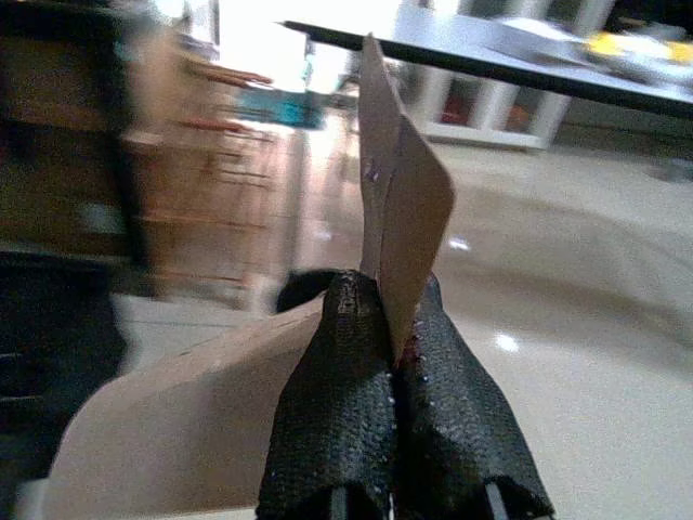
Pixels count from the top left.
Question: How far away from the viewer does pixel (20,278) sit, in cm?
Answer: 89.2 centimetres from the camera.

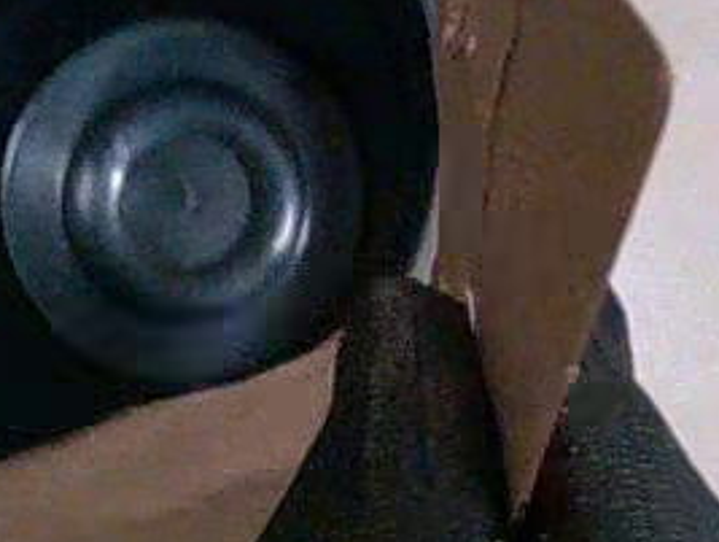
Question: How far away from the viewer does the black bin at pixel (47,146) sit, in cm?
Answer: 54.6 centimetres from the camera.

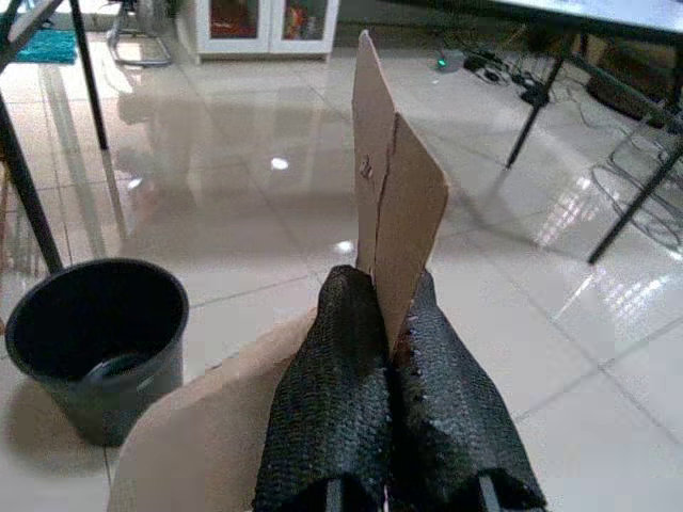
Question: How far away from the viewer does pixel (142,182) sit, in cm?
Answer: 122.3 centimetres from the camera.

